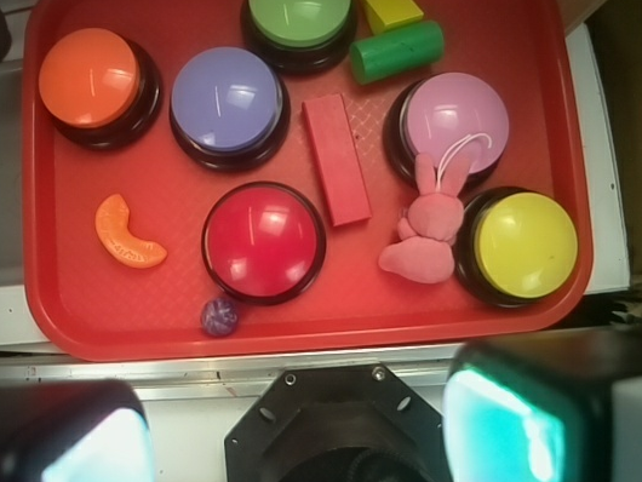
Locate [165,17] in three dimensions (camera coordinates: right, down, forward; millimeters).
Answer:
(-119, -173, 301)

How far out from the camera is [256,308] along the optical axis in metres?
0.28

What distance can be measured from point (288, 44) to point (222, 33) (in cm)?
6.1

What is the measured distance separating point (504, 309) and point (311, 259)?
151 mm

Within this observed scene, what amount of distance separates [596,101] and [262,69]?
289mm

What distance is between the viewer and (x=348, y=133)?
0.29 metres

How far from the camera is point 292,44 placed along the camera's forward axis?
28.0 centimetres

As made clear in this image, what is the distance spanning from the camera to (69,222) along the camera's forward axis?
281 millimetres

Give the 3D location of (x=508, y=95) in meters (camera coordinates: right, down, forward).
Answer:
(0.149, -0.116, 0.320)

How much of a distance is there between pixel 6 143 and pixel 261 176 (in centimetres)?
20.3

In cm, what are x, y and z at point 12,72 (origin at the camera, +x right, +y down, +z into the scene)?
(-24.3, -13.5, 29.2)

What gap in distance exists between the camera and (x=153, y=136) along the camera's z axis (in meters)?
0.29

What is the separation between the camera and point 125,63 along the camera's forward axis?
0.26 metres

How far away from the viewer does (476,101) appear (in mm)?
281

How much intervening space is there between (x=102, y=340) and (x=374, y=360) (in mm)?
195

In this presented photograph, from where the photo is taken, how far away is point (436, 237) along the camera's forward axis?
27.7 centimetres

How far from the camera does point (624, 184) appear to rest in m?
0.34

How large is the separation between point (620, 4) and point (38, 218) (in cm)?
49.3
